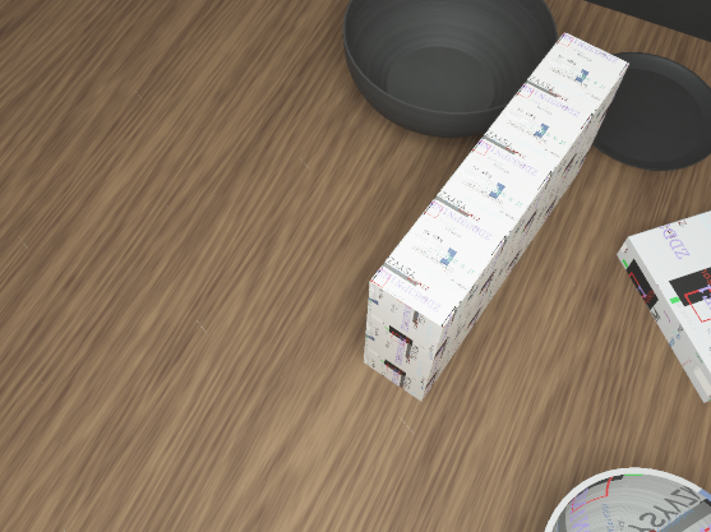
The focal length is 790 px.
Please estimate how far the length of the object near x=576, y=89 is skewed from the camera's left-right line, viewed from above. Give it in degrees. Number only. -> 55
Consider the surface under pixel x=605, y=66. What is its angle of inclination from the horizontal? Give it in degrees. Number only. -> 0
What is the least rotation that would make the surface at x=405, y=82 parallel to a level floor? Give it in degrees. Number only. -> 0
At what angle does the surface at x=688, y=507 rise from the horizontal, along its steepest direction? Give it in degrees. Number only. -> 74
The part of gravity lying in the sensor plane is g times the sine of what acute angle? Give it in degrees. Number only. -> 28
